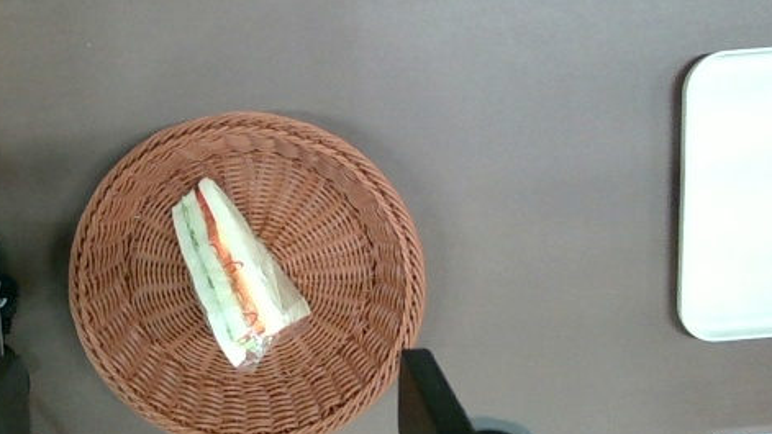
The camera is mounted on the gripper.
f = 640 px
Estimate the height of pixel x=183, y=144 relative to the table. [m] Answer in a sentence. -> Its height is 0.047 m.
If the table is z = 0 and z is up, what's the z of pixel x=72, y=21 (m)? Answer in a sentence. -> It's 0.000 m up.
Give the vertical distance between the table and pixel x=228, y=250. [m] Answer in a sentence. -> It's 0.079 m up.
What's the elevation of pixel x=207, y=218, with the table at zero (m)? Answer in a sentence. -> Its height is 0.050 m.
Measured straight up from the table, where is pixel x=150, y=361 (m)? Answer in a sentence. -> Its height is 0.023 m.
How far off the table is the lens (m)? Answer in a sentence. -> The camera is at 0.550 m.
